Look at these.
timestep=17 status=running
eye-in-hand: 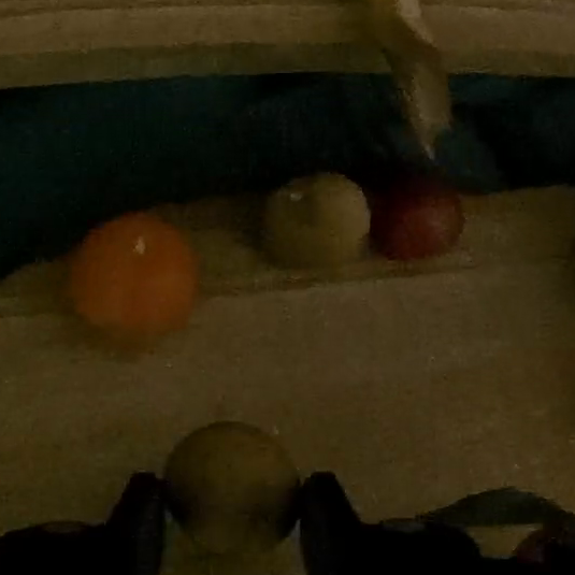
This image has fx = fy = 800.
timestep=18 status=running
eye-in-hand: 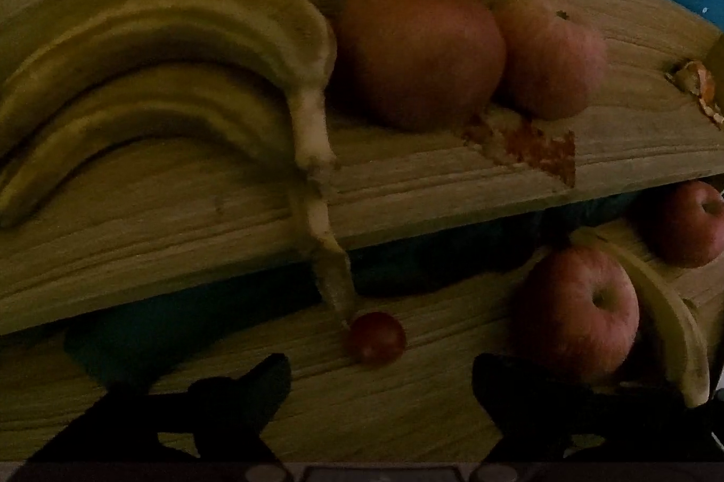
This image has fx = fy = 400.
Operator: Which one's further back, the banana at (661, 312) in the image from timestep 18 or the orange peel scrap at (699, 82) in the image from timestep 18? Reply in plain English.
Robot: That's the orange peel scrap.
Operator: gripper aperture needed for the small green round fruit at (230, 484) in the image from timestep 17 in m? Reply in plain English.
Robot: I'd say 0.03 meters.
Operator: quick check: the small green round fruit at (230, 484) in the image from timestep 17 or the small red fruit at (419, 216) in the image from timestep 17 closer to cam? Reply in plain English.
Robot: The small green round fruit sits closer.
